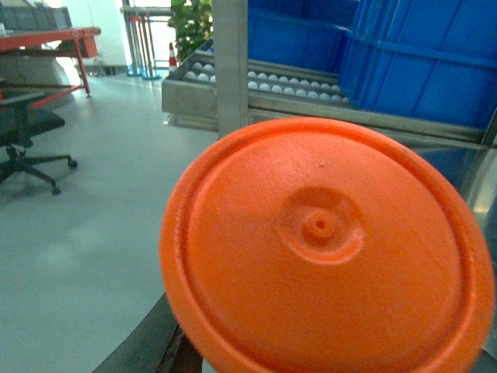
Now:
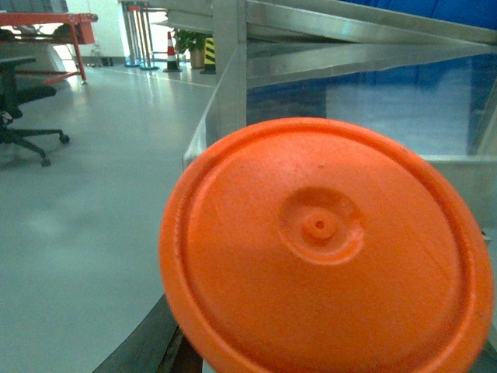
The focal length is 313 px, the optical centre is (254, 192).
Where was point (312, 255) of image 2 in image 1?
moved
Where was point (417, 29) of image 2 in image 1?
[406, 127]
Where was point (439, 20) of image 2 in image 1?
[426, 119]
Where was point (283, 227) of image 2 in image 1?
moved
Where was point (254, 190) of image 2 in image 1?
moved
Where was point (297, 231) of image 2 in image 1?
moved
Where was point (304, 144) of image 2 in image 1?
moved
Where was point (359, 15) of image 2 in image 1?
[354, 116]
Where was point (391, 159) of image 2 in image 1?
on the gripper
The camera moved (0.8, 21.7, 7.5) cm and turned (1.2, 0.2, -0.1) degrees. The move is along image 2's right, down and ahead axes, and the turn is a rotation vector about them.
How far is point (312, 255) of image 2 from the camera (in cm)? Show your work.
Match in image 1: it moved, so can't triangulate
Depth ≈ 6.8 cm
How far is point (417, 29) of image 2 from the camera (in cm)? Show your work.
Match in image 1: (406, 127)
Lens distortion: small
With the camera's turn undone = (406, 127) rotated by (-1.2, -0.2, 0.1) degrees = (404, 134)
Disparity in y = 134 − 29 = 105 px
Pixels from centre = 134 − 192 = -58 px
Depth = (focal length × move down − pixels from centre × move ahead) / disparity = (313 × 21.7 − (-58) × 7.5) / 105 = (6792.1 − (-435)) / 105 = 7227.1 / 105 = 68.8 cm
